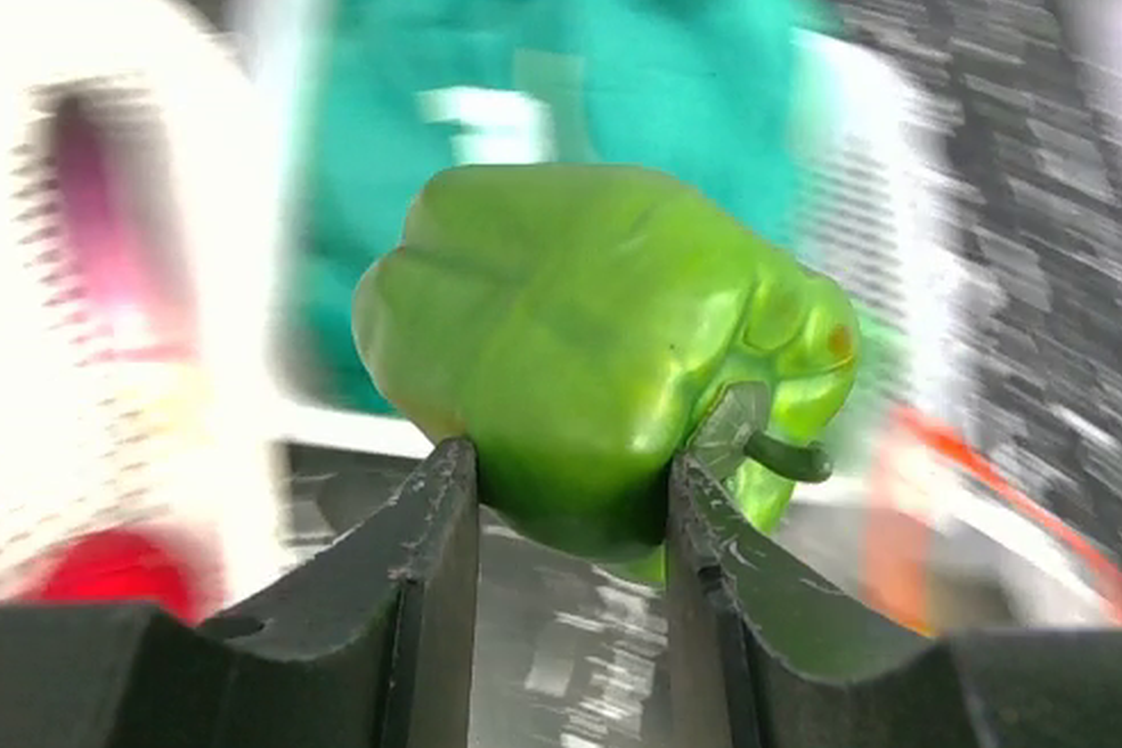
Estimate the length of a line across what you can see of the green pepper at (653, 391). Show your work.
Actual size ~ 8.5 cm
Endpoints: (405, 226), (793, 484)
Apparent size = sqrt((793 - 405)**2 + (484 - 226)**2) = 466 px
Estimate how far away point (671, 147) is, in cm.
38.7
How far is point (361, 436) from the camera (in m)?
0.332
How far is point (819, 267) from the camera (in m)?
0.518
